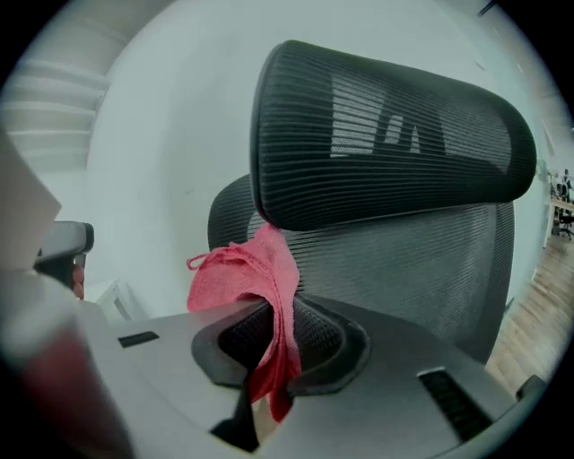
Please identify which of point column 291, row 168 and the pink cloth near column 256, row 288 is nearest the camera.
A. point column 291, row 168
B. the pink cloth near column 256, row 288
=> A
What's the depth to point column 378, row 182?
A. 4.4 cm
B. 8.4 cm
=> B
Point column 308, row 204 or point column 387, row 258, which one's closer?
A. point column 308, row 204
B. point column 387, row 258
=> A
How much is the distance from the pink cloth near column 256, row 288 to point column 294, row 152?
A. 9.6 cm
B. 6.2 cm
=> A
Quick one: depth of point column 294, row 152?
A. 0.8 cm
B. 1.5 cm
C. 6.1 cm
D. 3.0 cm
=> C
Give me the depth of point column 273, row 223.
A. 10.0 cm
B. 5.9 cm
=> A
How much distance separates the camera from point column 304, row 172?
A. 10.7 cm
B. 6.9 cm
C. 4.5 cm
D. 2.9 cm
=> B
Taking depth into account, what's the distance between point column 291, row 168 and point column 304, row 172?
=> 0.8 cm
